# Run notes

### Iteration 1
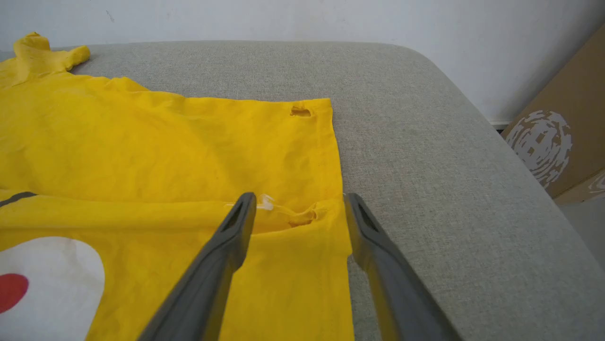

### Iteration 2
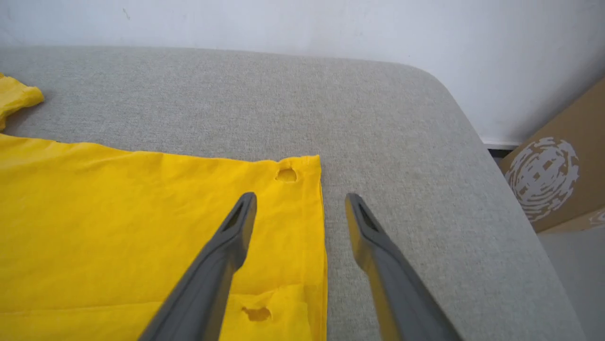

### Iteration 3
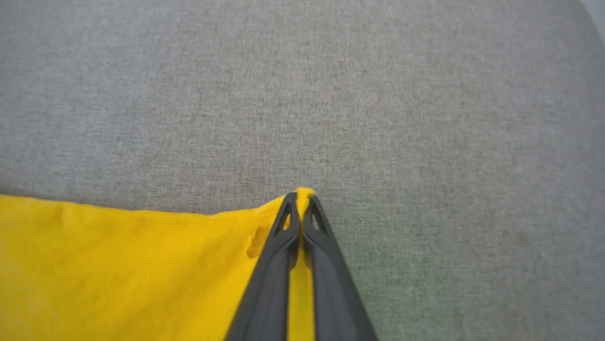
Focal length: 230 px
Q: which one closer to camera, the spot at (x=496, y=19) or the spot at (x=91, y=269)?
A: The spot at (x=91, y=269)
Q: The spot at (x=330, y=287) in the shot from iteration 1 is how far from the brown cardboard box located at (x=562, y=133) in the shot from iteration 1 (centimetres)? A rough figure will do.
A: 76 centimetres
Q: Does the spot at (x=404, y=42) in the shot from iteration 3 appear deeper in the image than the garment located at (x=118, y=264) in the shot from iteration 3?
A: Yes
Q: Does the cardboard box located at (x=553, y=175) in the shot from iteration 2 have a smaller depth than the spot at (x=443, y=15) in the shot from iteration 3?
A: No
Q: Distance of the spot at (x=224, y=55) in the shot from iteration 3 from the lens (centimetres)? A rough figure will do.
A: 16 centimetres
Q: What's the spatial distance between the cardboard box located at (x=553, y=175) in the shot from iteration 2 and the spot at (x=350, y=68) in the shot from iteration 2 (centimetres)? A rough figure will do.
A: 64 centimetres
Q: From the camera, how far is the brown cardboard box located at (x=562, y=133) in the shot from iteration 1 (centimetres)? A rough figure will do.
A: 55 centimetres
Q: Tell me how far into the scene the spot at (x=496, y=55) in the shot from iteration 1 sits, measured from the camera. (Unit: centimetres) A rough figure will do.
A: 54 centimetres
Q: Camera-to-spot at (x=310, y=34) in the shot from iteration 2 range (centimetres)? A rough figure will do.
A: 46 centimetres
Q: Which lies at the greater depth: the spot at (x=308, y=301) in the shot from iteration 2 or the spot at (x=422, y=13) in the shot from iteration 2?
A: The spot at (x=422, y=13) in the shot from iteration 2
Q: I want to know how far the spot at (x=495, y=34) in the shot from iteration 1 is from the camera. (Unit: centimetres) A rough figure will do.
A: 50 centimetres
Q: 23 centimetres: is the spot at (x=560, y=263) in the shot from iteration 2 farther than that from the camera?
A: Yes
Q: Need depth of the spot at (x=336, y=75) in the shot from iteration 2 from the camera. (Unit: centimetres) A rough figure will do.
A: 34 centimetres
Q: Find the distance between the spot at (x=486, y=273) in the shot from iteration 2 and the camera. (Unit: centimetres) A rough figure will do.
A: 20 centimetres
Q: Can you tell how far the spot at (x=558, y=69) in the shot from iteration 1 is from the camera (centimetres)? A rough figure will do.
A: 58 centimetres
